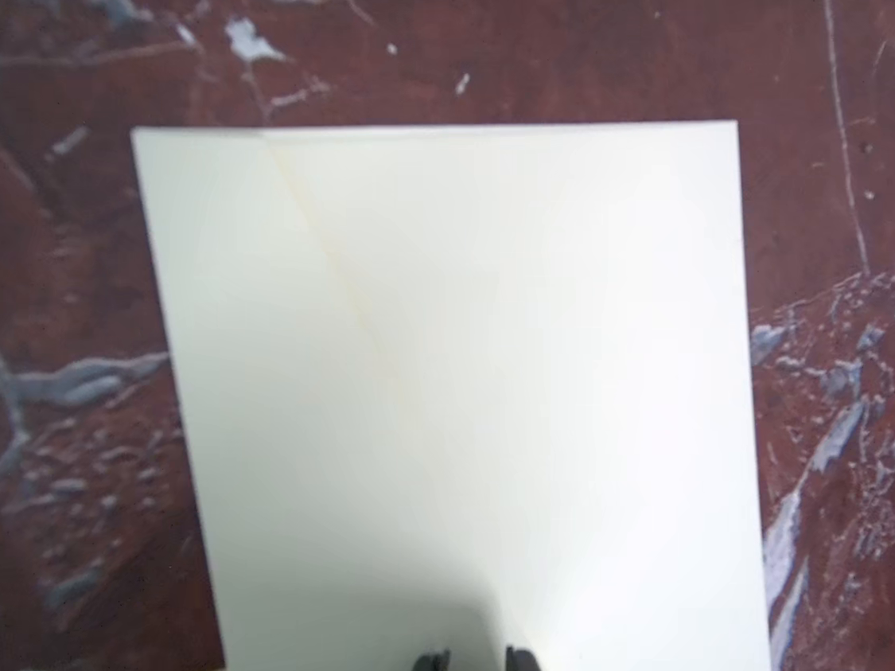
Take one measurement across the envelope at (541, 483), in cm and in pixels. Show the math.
Physical size ~ 11.3 cm
Opposite edges: (198, 506), (756, 470)
Size in the image = sqrt((756 - 198)**2 + (506 - 470)**2) = 559 px
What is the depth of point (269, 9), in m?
0.084
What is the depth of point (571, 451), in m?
0.105
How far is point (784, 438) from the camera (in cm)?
12.4
